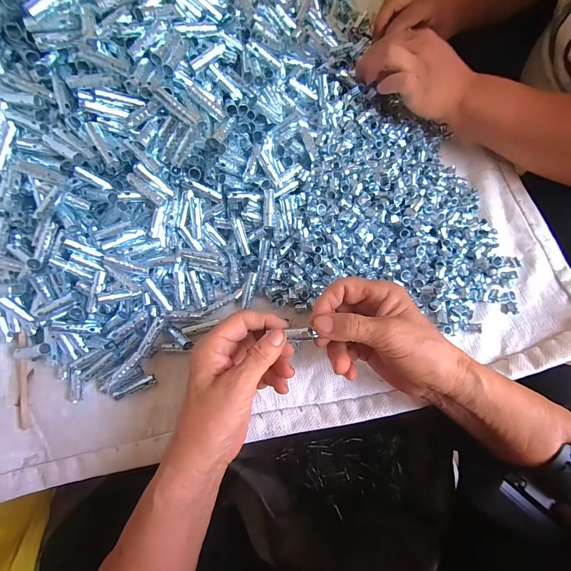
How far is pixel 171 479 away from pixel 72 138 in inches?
11.32

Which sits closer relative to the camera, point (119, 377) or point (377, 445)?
point (119, 377)

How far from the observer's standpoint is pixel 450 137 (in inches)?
15.93

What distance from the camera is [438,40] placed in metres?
0.337

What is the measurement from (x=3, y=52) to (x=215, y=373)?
329mm

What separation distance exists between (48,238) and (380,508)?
69.9cm

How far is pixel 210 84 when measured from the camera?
0.304 m

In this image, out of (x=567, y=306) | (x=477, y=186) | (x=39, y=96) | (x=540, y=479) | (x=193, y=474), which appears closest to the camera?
(x=193, y=474)

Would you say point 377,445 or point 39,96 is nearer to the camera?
point 39,96

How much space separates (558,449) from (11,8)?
539mm

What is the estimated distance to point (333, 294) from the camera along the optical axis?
0.834 feet

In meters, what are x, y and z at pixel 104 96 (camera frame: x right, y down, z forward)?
(-0.154, -0.160, 0.261)

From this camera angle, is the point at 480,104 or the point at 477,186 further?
the point at 477,186

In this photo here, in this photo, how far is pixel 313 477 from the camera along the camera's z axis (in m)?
0.573

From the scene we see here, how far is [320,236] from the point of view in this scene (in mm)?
317

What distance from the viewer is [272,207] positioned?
31.0 centimetres

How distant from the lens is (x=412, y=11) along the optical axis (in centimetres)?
39.5

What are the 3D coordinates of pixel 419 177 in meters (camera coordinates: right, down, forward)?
(0.155, -0.124, 0.353)

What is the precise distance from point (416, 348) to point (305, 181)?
0.650ft

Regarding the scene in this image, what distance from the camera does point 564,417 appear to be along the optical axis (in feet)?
0.756

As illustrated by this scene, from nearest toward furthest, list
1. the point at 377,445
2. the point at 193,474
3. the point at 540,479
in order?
the point at 193,474 < the point at 540,479 < the point at 377,445

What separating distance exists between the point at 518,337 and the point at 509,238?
0.119m

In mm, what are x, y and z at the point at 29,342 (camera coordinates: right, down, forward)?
(-251, 56, 302)
